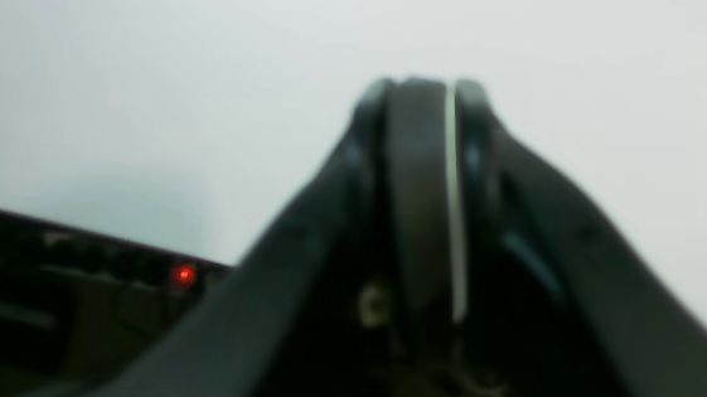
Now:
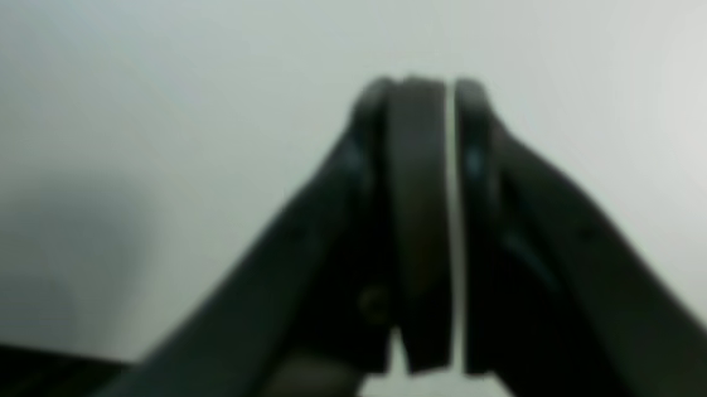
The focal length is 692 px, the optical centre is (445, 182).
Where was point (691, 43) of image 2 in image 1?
out of view
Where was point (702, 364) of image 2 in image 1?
on the gripper
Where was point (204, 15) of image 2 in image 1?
out of view
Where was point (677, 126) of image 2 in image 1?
out of view
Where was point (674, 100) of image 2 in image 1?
out of view
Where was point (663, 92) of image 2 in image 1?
out of view
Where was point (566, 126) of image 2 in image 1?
out of view
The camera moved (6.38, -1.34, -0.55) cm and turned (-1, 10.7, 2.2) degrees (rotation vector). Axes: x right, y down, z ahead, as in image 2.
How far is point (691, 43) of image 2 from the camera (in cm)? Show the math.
In image 1: out of view, so can't triangulate
Estimated depth ≈ 21.1 cm
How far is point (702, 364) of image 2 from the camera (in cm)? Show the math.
In image 1: it moves with the camera, so can't triangulate
Estimated depth ≈ 6.5 cm
